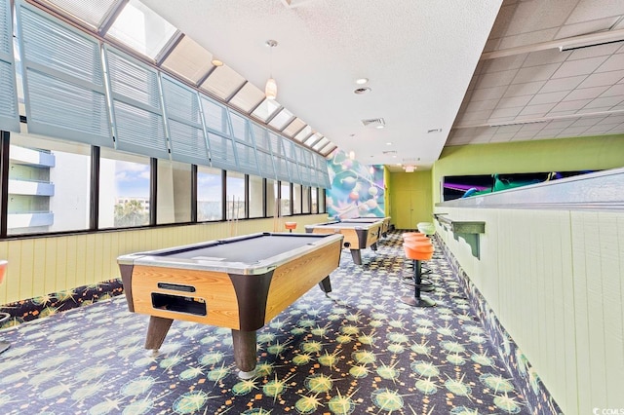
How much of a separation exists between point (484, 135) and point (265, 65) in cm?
755

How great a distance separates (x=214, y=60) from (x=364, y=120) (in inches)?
112

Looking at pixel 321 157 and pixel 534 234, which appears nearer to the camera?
pixel 534 234

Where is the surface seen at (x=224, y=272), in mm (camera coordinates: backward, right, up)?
(-1609, -524, -390)

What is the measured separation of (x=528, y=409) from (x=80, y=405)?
8.01 ft

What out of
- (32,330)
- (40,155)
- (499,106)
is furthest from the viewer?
(499,106)

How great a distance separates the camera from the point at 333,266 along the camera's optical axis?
312 cm

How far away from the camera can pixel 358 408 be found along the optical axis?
1.45m

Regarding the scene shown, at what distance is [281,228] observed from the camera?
755 cm

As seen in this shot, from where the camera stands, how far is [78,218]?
10.7 ft

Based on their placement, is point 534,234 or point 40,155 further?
point 40,155

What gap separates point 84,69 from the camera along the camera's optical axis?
127 inches

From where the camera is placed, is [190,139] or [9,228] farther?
[190,139]

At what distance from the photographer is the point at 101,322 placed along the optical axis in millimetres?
2635

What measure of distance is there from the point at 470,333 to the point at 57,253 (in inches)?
167

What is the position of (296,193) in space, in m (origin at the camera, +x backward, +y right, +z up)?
(-9.39, -0.53, 0.50)

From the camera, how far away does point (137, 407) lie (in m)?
1.47

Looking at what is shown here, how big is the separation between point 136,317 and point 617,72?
7.75m

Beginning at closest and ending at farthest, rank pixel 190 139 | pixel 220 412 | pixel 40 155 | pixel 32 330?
pixel 220 412 < pixel 32 330 < pixel 40 155 < pixel 190 139

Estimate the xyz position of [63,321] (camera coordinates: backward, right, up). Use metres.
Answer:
(-2.64, -2.45, -1.13)

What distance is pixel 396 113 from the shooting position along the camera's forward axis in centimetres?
477

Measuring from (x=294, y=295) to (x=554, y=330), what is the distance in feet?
4.97

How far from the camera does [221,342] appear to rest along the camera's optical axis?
2234 mm
